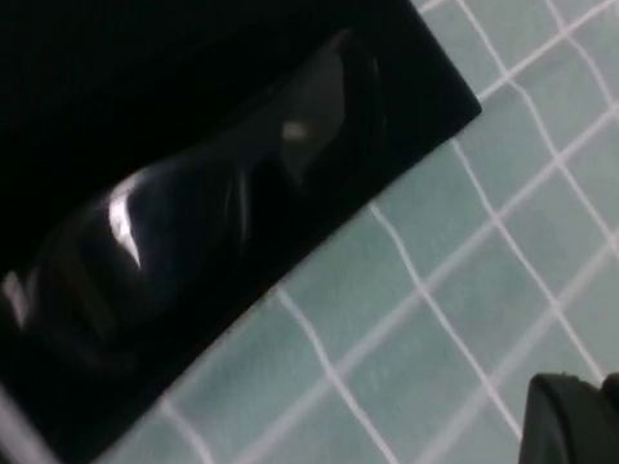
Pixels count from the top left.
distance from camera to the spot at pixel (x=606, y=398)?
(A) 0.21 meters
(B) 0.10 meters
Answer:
B
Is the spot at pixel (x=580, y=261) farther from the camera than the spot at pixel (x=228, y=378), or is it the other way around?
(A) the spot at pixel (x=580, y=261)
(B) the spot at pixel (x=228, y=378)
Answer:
A
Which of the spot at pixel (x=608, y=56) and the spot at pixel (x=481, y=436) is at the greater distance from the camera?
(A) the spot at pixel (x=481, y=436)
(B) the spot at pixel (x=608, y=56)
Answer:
B
